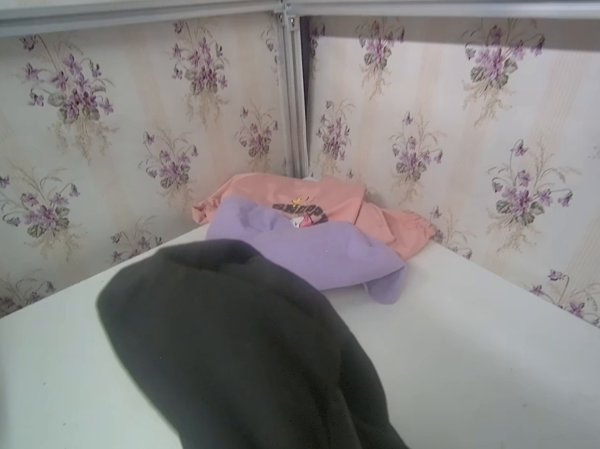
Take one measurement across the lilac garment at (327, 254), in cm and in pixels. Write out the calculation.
Actual size ≈ 37.7 cm
Opposite edges: (209, 227), (404, 272)
Apparent size = √((404 − 209)² + (272 − 227)²) = 200 px
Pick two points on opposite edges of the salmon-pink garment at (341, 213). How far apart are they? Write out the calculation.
Actual size ≈ 49.5 cm
Opposite edges: (214, 191), (433, 230)
Apparent size = √((433 − 214)² + (230 − 191)²) = 222 px
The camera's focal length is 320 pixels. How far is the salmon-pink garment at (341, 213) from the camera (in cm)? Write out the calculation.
Depth = focal length × actual size / apparent size = 320 × 49.5 / 222 = 71.4 cm
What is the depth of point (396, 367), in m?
0.430
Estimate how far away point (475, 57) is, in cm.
52.3
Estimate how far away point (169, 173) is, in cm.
69.1
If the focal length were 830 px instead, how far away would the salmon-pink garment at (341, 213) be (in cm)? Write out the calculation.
Depth = focal length × actual size / apparent size = 830 × 49.5 / 222 = 185.1 cm
